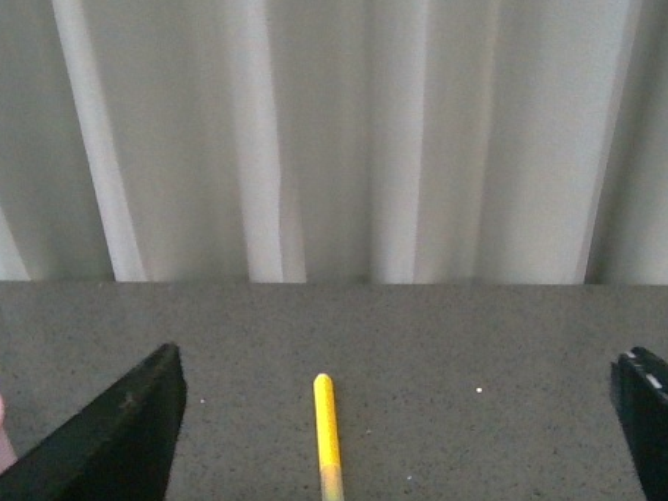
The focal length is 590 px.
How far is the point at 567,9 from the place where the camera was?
1.669 feet

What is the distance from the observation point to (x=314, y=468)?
1.431ft

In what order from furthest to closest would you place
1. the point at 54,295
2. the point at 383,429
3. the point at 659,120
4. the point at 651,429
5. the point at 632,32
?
1. the point at 54,295
2. the point at 659,120
3. the point at 632,32
4. the point at 383,429
5. the point at 651,429

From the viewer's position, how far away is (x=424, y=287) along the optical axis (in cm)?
64.5

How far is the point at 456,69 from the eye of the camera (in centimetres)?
54.2

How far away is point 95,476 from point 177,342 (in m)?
0.51

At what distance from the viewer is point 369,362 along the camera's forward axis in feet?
1.76

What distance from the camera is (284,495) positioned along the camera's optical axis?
0.42m

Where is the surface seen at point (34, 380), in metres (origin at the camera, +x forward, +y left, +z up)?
(0.528, 0.269, -0.116)

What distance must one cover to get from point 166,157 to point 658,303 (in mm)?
538

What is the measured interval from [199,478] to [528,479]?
0.780ft

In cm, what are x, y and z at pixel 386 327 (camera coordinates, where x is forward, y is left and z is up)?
(58.4, -5.2, -7.6)

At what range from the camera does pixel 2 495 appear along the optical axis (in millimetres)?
67

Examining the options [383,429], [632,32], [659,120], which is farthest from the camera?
[659,120]

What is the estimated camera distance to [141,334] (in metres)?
0.58

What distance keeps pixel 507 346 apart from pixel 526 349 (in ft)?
0.06

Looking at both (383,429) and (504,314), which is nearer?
(383,429)

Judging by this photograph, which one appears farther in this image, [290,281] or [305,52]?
[290,281]

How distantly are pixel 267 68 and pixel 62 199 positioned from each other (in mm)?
308

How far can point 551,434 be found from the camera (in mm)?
458

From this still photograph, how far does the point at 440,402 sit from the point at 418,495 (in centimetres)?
9.4

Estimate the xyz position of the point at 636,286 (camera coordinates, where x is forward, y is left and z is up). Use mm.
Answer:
(638, -334, -40)

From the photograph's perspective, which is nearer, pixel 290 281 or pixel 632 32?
pixel 632 32
